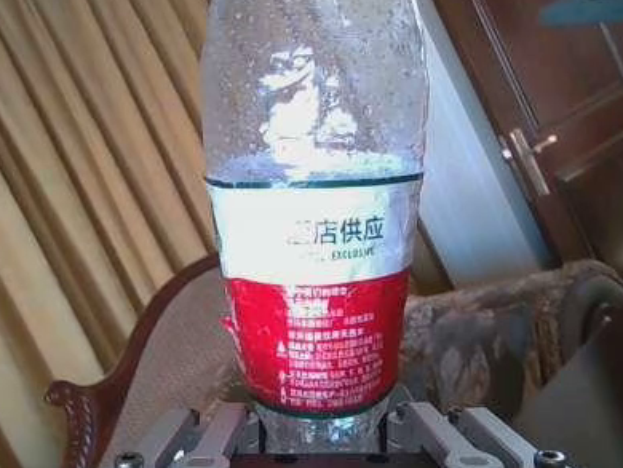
What's the z-distance of the spot at pixel [134, 66] from the camera (m)? Leave out the unit.
=> 2.47
What distance separates the spot at pixel [158, 155] from the camera (m)? Leave out the unit.
=> 2.44
what depth is the spot at pixel [147, 61] at
(in m) Leave out the unit.
=> 2.51
Need depth of the spot at pixel [42, 269] from the camera. (in m) Leave out the unit.
=> 2.02
Find the distance between the spot at pixel [141, 222] and the camera. (in m) Leave out the unit.
=> 2.34
